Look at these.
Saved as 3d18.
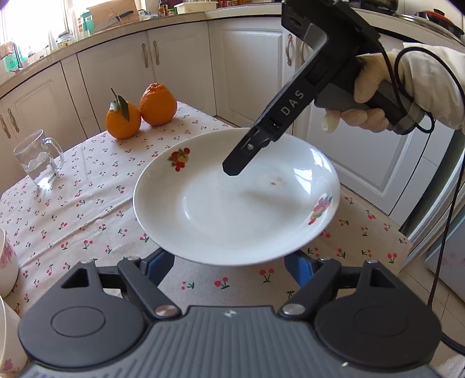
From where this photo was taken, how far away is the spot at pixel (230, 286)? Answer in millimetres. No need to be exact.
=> 189
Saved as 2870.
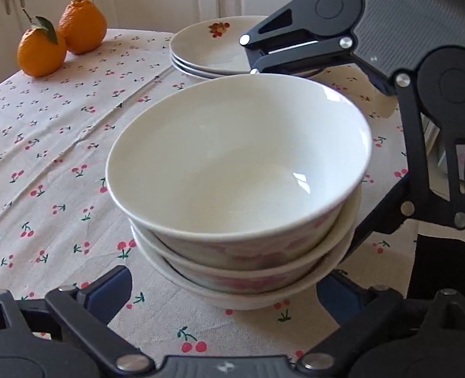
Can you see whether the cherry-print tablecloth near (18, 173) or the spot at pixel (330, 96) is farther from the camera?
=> cherry-print tablecloth near (18, 173)
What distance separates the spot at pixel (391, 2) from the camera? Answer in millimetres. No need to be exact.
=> 133
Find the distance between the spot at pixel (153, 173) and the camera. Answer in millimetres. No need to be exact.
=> 148
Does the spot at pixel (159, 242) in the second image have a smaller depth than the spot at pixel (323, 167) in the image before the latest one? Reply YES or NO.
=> YES
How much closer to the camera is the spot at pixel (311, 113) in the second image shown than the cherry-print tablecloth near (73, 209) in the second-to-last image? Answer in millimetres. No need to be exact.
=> 122
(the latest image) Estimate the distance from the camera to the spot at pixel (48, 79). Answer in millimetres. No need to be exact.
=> 385
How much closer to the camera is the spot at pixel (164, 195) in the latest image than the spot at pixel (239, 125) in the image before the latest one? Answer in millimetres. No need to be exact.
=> 1152
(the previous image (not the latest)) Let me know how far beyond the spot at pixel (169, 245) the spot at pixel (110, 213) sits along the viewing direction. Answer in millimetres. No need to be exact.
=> 134
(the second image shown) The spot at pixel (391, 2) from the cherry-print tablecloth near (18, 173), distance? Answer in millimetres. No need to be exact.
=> 324
